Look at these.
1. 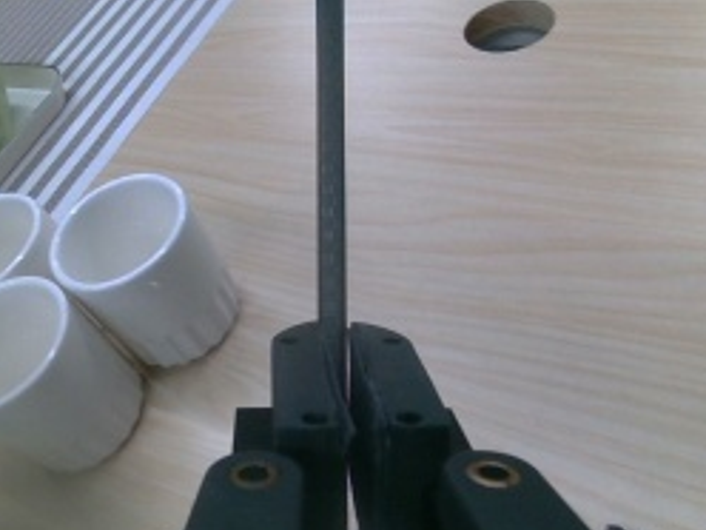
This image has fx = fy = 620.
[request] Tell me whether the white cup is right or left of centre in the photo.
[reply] Left
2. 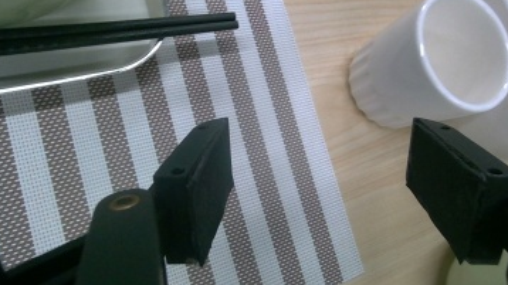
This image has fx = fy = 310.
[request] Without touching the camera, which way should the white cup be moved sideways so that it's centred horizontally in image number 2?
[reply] Left
